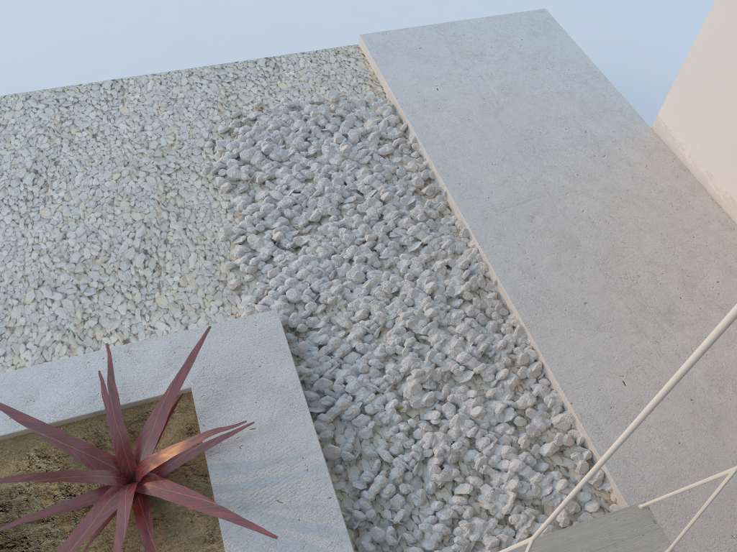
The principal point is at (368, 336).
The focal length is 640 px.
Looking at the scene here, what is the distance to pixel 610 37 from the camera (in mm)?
4632

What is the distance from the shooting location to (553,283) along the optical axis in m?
2.38

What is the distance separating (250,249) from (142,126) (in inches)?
36.1

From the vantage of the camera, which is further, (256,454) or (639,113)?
(639,113)

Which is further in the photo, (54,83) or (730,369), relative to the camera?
(54,83)

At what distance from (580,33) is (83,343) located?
4178mm

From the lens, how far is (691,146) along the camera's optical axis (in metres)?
2.74

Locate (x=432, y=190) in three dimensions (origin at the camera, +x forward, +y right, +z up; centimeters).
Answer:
(268, 27, 62)

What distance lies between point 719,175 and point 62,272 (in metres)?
2.64

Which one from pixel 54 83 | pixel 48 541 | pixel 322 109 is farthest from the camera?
pixel 54 83

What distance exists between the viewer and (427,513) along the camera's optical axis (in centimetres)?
191

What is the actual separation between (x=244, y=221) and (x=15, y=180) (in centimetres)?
99

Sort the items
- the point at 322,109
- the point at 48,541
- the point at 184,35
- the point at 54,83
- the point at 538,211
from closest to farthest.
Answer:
1. the point at 48,541
2. the point at 538,211
3. the point at 322,109
4. the point at 54,83
5. the point at 184,35

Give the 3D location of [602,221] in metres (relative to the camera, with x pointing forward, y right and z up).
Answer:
(2.58, 0.95, 0.47)

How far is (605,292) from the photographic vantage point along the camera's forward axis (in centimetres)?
237

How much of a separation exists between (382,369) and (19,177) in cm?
174

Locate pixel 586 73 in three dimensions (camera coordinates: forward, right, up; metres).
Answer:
(3.16, 1.08, 1.31)

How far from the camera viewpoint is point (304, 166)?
2.73 m

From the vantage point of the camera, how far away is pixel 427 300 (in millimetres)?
2322

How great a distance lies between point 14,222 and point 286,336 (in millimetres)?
1214

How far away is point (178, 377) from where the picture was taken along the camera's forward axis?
1.87m

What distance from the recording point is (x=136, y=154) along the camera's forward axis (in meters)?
2.74
